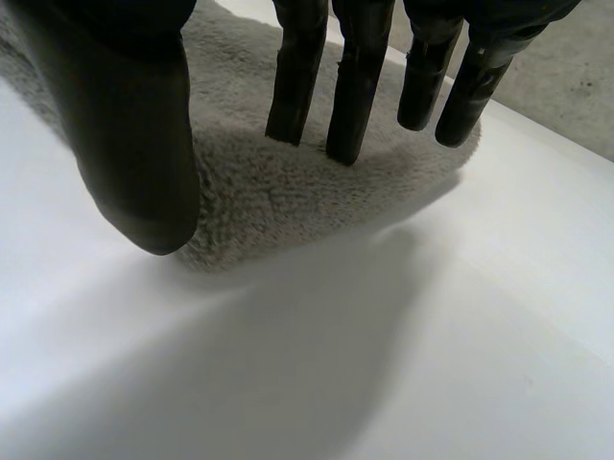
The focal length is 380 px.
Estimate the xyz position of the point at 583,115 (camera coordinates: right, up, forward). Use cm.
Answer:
(42.8, 17.0, 57.1)

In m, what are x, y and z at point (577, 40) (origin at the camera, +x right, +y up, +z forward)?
(0.403, 0.275, 0.552)

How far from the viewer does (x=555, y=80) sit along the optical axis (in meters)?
0.58

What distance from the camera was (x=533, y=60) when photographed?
590 millimetres

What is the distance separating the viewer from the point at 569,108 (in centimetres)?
58.0

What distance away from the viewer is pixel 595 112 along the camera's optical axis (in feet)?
1.84

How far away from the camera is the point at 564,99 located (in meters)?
0.58

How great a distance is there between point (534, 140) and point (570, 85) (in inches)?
5.46

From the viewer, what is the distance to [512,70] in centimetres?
61.2

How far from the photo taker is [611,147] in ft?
1.84

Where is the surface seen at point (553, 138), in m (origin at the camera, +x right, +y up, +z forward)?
(0.370, 0.131, 0.556)

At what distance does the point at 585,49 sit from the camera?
54.8cm

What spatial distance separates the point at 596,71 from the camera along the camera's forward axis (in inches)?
21.57
